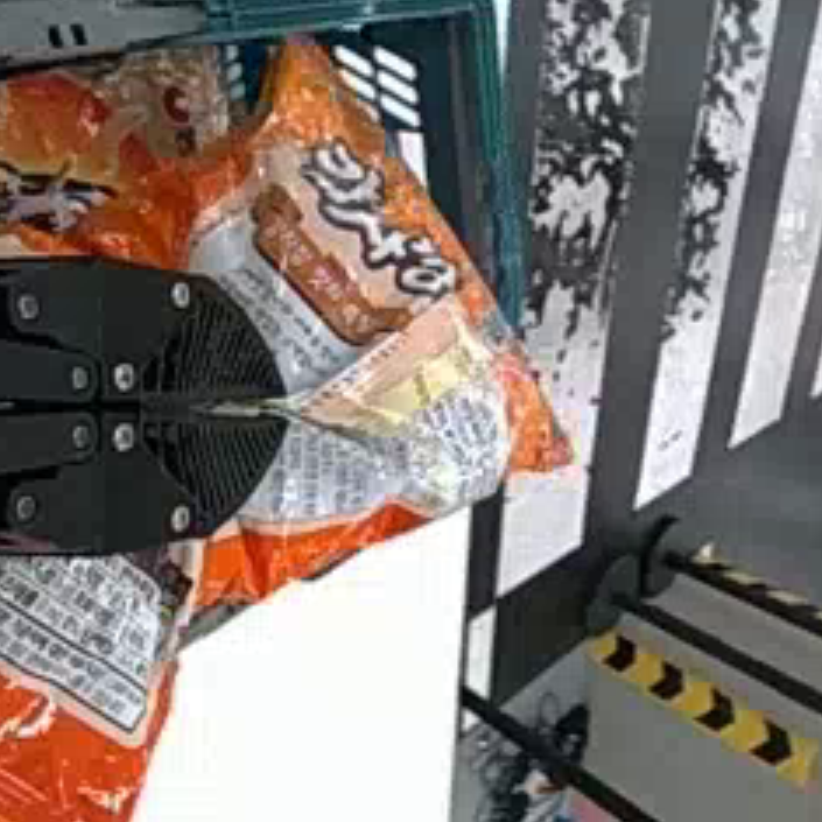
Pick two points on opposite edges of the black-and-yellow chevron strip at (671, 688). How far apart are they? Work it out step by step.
Physical size ≈ 80.4 cm
Edges: (591, 644), (814, 768)
Apparent size = √((814 − 591)² + (768 − 644)²) = 255 px
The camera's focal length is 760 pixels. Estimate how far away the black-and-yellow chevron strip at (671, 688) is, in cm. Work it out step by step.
Distance from the camera = focal length × physical size / apparent size = 760 × 80.4 / 255 = 239.6 cm
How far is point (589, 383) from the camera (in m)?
2.294
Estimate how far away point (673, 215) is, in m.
2.359
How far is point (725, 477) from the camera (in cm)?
358.3
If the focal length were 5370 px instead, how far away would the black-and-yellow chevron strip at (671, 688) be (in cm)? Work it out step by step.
Distance from the camera = focal length × physical size / apparent size = 5370 × 80.4 / 255 = 1693.1 cm
